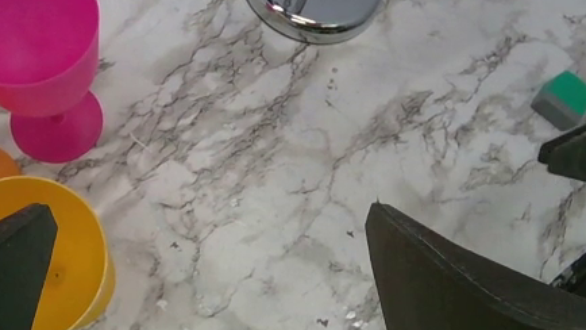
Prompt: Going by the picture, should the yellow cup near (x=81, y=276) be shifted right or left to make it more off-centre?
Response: Left.

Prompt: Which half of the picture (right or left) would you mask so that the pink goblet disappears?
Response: Left.

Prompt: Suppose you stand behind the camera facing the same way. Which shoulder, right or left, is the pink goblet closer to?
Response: Left.

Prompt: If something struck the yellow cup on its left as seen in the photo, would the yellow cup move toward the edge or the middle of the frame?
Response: The middle.

